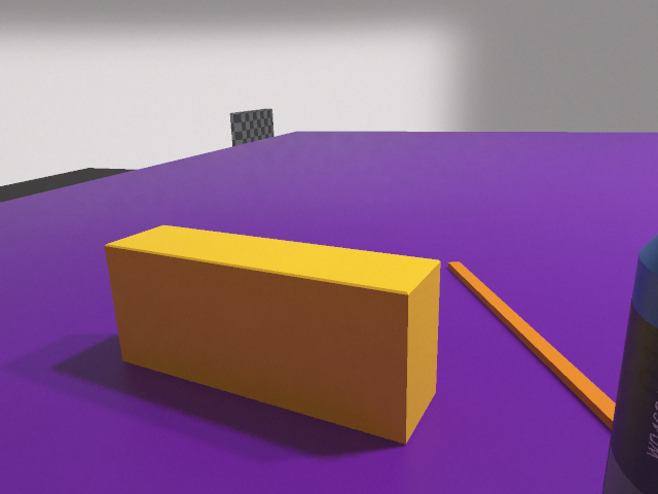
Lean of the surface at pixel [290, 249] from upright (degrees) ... 90
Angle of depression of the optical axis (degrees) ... 17
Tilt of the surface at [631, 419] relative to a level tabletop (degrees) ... 90
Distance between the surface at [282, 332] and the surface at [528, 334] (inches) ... 5.6
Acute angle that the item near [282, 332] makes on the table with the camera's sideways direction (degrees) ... 28
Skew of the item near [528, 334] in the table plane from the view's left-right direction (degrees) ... 83
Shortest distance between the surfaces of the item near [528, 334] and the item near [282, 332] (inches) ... 2.4
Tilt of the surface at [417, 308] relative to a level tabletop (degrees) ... 90
